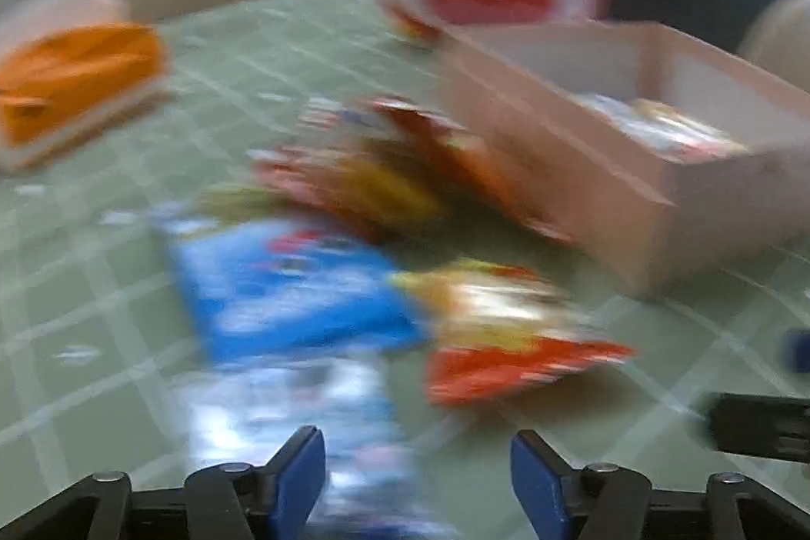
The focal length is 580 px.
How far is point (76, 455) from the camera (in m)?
0.179
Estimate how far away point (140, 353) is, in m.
0.218
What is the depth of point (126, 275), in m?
0.257
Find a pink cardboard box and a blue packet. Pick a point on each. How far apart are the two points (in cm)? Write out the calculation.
Pink cardboard box: at (660, 219), depth ≈ 21.2 cm
Blue packet: at (288, 282), depth ≈ 23.1 cm
Offset across the image ≈ 15.1 cm
Depth offset = 23.1 − 21.2 = 1.9 cm
Total distance = √(offset across the image² + depth offset²) = √(15.1² + 1.9²) = 15.2 cm
